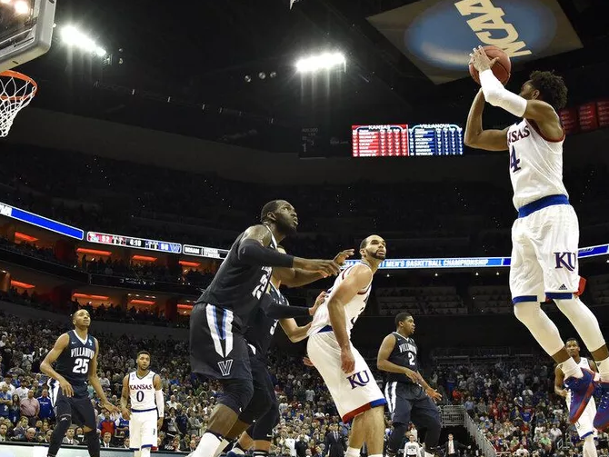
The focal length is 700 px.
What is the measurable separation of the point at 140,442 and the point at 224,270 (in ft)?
21.4

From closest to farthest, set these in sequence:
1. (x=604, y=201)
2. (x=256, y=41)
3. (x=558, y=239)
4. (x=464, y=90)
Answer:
(x=558, y=239) < (x=464, y=90) < (x=256, y=41) < (x=604, y=201)

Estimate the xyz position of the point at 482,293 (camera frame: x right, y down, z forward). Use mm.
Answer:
(8906, 3236, 34892)

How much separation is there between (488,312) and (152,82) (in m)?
19.3

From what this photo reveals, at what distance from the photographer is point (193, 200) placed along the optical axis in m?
35.4

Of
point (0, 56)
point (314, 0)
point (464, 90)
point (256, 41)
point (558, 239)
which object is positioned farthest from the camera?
point (256, 41)

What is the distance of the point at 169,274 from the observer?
3338cm

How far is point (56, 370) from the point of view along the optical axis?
923 cm

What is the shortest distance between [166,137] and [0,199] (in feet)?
31.5

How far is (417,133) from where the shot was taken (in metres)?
30.9

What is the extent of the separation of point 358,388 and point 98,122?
3105cm

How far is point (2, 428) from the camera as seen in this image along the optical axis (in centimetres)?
1300

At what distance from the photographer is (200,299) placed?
5.17m

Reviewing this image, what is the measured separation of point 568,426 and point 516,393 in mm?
6337

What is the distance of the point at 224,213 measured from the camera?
116ft

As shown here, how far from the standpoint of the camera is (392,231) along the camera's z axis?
116 feet

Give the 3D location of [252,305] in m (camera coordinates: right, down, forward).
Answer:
(-0.40, 0.59, 5.29)

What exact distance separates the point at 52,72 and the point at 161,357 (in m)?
13.3

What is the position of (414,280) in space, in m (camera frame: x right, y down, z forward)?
(5.65, 2.67, 35.89)

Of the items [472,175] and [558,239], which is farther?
[472,175]

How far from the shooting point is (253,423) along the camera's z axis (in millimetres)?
6391

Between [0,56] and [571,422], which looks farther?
[0,56]

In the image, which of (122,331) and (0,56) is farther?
(122,331)
